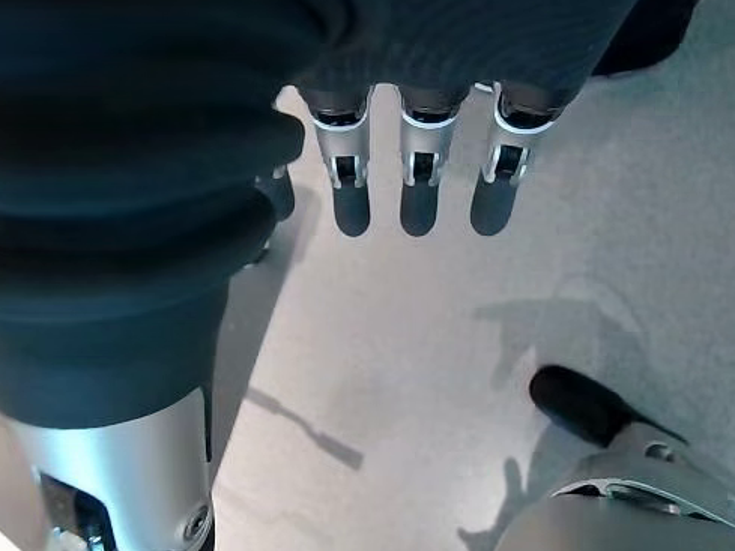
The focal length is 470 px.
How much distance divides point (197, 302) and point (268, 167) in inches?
1.02

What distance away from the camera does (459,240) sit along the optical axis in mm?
667

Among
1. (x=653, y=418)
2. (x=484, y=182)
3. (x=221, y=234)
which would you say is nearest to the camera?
(x=221, y=234)

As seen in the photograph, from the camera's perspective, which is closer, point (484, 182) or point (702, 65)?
point (484, 182)

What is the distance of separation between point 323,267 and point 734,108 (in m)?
0.56

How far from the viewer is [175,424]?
9.3cm

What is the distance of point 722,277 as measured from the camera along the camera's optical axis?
55.1 centimetres

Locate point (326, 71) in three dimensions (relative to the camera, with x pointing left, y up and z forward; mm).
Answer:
(8, 38, 95)

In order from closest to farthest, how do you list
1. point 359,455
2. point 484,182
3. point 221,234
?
point 221,234, point 484,182, point 359,455

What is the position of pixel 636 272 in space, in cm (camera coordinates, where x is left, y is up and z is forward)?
(-32.7, 0.2, 58.2)

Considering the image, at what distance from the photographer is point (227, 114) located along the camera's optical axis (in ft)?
0.22

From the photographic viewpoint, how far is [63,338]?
0.07 meters

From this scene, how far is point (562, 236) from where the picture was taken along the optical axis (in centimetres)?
61.7

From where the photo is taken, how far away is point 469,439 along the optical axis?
0.64m

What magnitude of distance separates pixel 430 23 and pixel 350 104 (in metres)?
0.07

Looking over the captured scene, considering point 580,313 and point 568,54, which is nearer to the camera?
point 568,54

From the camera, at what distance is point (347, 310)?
0.74m

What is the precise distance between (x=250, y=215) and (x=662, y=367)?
0.62 m

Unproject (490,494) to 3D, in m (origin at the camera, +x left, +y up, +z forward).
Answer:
(-0.169, -0.300, 0.619)

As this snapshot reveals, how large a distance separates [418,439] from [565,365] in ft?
0.75

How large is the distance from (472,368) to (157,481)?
1.916 ft

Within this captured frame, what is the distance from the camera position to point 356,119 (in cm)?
15.8

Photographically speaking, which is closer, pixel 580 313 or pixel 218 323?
pixel 218 323
